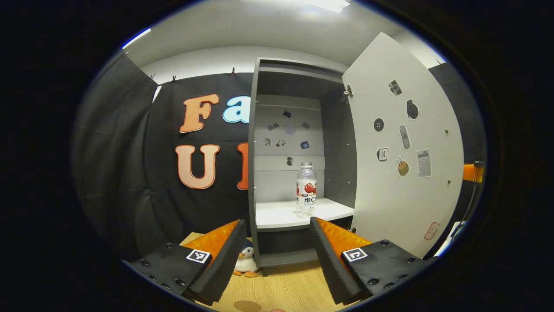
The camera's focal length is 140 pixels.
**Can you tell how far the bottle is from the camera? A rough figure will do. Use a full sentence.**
From the look of it, the bottle is 41cm from the camera.

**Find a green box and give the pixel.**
I can't tell, because I don't see any green box.

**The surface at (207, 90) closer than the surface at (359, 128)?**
No.

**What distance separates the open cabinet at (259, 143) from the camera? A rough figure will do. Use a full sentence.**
From the look of it, the open cabinet at (259, 143) is 68cm from the camera.

